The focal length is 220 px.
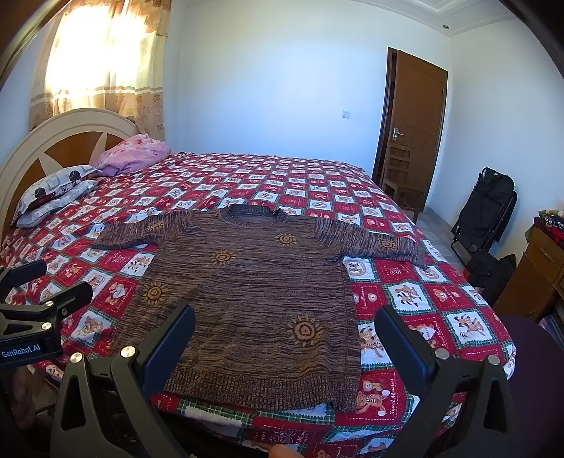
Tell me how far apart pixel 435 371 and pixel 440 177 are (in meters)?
3.012

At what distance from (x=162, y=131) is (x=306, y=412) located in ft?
8.169

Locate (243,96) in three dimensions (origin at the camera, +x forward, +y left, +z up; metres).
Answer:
(2.036, 0.471, 1.672)

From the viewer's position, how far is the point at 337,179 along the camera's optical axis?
1016 mm

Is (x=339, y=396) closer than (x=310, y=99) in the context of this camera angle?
Yes

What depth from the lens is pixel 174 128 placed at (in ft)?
6.918

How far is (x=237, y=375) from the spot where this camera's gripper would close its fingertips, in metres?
0.185

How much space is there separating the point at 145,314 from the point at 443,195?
2.955 metres

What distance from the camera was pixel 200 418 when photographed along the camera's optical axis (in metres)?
0.177

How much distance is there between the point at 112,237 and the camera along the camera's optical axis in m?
0.455

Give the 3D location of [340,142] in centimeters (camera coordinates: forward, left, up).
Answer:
(224.9, -63.6, 115.1)

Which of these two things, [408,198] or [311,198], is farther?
[408,198]

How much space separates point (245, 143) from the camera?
2.311 meters

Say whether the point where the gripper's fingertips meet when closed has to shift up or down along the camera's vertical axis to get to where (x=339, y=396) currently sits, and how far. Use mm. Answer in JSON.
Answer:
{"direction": "down", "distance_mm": 150}

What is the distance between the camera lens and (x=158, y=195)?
74.5 cm

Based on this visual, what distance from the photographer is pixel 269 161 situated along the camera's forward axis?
4.432ft

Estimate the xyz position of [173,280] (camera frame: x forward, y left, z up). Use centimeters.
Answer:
(37.0, 21.3, -7.3)

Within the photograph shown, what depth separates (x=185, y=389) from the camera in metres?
0.203

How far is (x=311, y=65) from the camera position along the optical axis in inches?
71.40

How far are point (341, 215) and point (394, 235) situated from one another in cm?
18.4

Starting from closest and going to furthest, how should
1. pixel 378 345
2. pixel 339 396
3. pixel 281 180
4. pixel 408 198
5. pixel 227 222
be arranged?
pixel 339 396 < pixel 378 345 < pixel 227 222 < pixel 281 180 < pixel 408 198

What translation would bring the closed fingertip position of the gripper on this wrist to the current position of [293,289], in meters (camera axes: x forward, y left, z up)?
(0.255, -0.013, -0.047)

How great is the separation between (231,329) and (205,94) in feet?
8.799

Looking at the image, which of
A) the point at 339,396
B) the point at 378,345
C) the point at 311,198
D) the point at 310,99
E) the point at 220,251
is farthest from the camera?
the point at 310,99

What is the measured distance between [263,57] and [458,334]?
2.782 metres

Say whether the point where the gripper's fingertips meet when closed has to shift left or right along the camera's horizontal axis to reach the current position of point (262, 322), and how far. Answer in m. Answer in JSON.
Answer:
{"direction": "left", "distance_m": 0.037}
